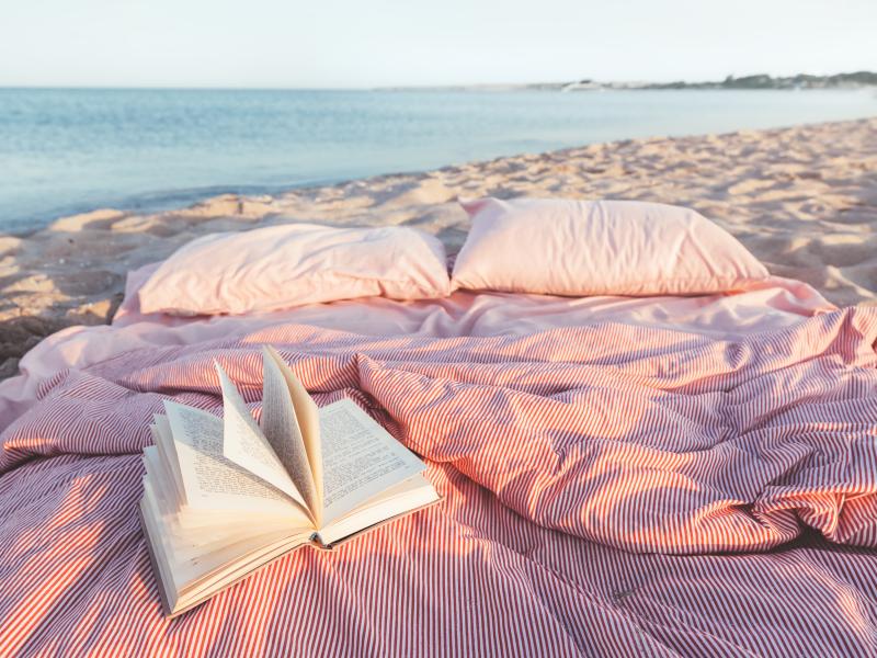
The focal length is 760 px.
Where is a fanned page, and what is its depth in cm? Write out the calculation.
Position in the image: (291, 429)
Edge pixels: (266, 345), (319, 523)
Apparent size = sqrt((319 - 266)^2 + (523 - 345)^2) = 186 px
Real size: about 16.5 cm
Depth = focal length * real size / apparent size = 760 * 16.5 / 186 = 67.4 cm
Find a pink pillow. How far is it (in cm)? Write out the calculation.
Position in the image: (599, 249)
Edge pixels: (467, 242), (765, 269)
Apparent size = sqrt((765 - 467)^2 + (269 - 242)^2) = 299 px
Real size: about 58.4 cm
Depth = focal length * real size / apparent size = 760 * 58.4 / 299 = 148.4 cm
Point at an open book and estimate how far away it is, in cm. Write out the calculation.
Position in the image: (265, 484)
Edge pixels: (143, 521), (397, 442)
Apparent size = sqrt((397 - 143)^2 + (521 - 442)^2) = 266 px
Real size: about 23.1 cm
Depth = focal length * real size / apparent size = 760 * 23.1 / 266 = 66.0 cm
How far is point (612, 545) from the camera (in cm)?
73.3
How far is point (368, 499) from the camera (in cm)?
68.0
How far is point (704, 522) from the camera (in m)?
0.73
